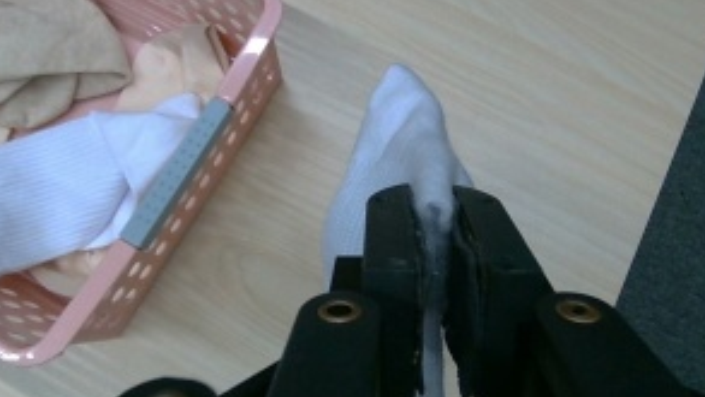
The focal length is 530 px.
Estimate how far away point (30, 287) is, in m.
0.294
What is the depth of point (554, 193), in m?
0.334
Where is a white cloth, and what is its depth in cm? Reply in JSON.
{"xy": [30, 200], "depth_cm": 28.9}
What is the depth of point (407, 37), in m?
0.358
